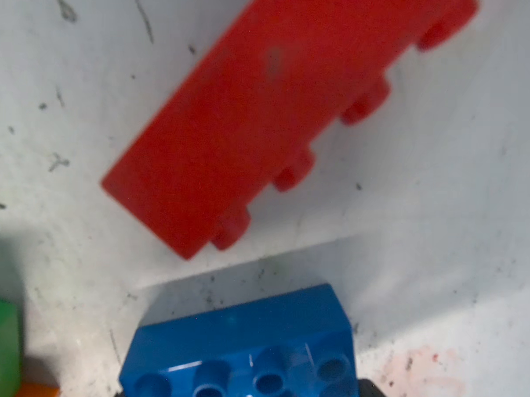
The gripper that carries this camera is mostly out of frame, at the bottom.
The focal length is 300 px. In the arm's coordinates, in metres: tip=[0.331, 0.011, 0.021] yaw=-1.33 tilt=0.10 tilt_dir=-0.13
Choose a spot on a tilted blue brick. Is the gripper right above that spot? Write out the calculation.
Tilted blue brick: at (240, 363)
Spot straight below the gripper: (242, 393)
Error right in the picture ~ -0.001 m
Error up in the picture ~ 0.020 m
Picture right, in the arm's axes = (cos(yaw), sin(yaw)) = (cos(-1.33), sin(-1.33)) = (0.238, -0.971)
Picture up, in the arm's axes = (-sin(yaw), cos(yaw)) = (0.971, 0.238)
Move = error right * picture right + error up * picture up = -0.001 * (0.238, -0.971) + 0.020 * (0.971, 0.238) = (0.019, 0.006) m
Goal = tip + move = (0.331, 0.011) + (0.019, 0.006) = (0.350, 0.017) m
Distance to move = sqrt(0.019**2 + 0.006**2) = 0.01992 m
Lined up (within 0.02 m)? 0.01992 < 0.02, so yes
